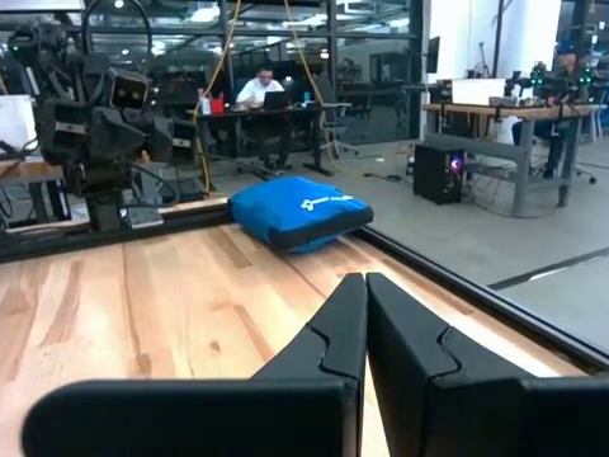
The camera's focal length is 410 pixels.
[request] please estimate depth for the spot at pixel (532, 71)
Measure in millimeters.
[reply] 3360 mm
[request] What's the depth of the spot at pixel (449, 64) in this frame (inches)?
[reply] 183.2 in
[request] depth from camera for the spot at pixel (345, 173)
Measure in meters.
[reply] 4.989 m
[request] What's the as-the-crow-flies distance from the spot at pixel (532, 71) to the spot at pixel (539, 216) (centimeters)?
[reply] 123.8 cm
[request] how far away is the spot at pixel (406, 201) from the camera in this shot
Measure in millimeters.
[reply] 3883 mm
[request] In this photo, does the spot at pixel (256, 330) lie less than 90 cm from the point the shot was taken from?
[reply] Yep
